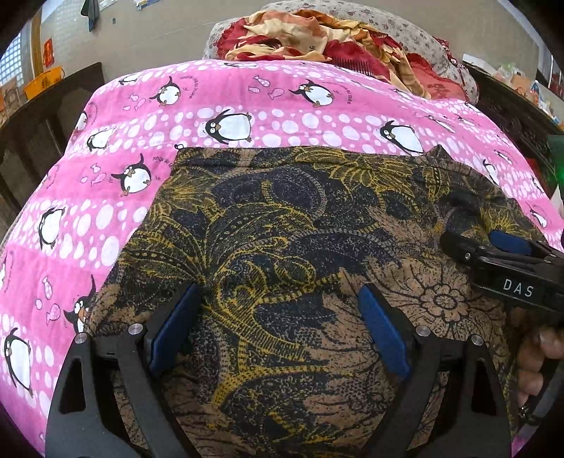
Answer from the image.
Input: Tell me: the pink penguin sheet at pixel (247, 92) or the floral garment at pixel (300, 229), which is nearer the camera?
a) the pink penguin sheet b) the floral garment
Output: b)
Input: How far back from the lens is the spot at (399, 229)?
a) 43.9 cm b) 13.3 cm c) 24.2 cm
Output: b)
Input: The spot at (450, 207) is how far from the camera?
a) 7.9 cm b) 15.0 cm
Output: b)
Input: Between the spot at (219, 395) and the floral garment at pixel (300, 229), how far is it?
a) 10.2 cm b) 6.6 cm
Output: a)
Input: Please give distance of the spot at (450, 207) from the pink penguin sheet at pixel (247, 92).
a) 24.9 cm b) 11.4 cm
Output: a)
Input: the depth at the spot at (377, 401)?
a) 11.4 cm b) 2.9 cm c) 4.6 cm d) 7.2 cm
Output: d)
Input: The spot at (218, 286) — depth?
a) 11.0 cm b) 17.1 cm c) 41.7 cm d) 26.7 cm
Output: a)
